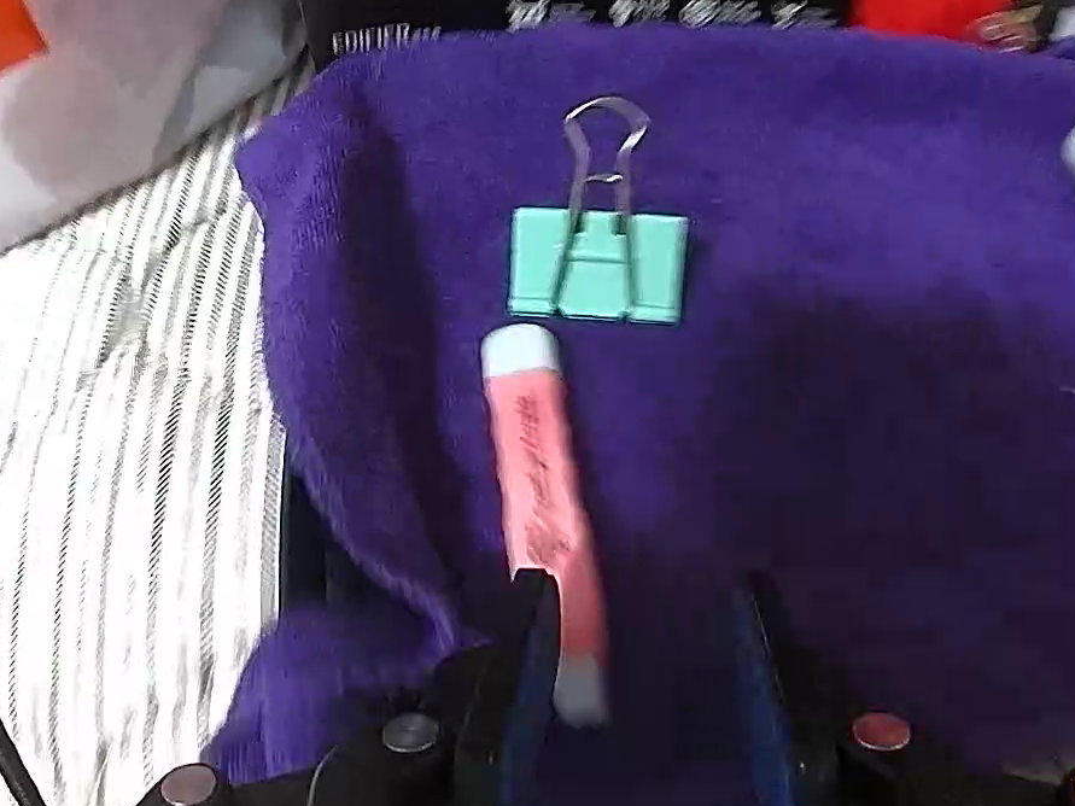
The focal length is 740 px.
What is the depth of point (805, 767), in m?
0.07
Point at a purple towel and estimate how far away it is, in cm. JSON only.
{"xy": [927, 396], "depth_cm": 18.4}
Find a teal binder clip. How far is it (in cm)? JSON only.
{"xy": [571, 260], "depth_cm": 18.0}
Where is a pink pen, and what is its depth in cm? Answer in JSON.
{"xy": [544, 521], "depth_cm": 14.7}
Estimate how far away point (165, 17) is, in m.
0.17
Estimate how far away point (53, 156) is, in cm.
16.9
